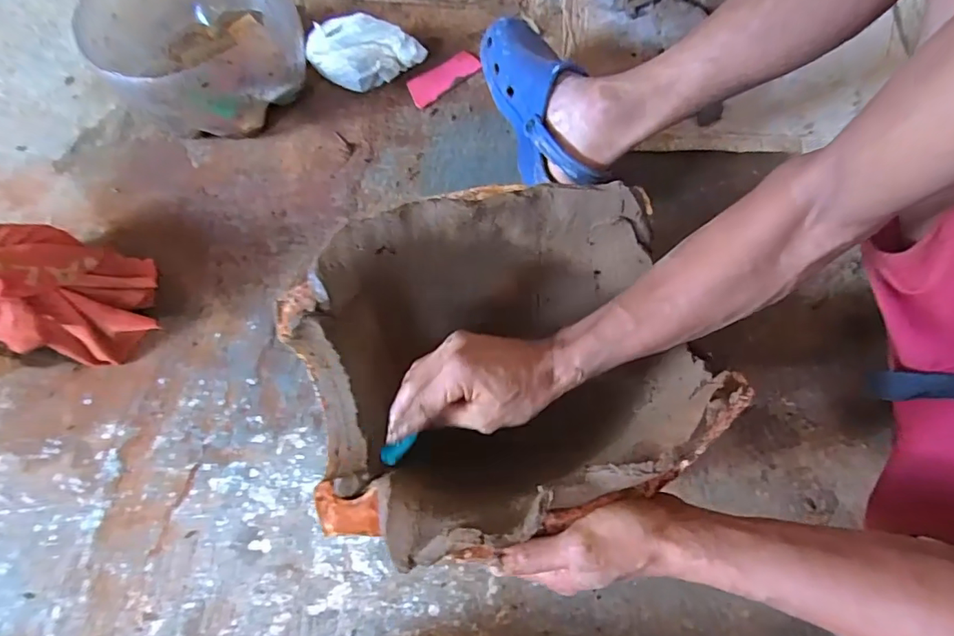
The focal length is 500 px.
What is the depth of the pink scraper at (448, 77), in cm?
70.5
